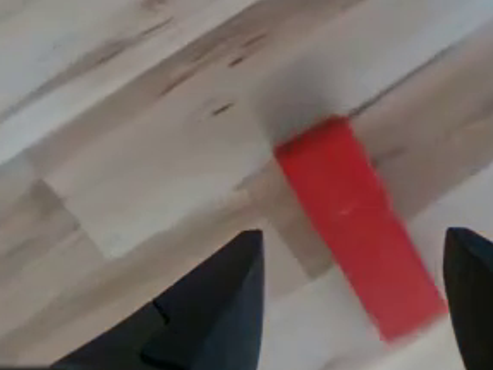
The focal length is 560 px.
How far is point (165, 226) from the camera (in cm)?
17.9
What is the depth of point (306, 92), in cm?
17.7
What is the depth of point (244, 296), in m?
0.084
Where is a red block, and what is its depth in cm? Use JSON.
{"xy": [337, 186], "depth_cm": 17.2}
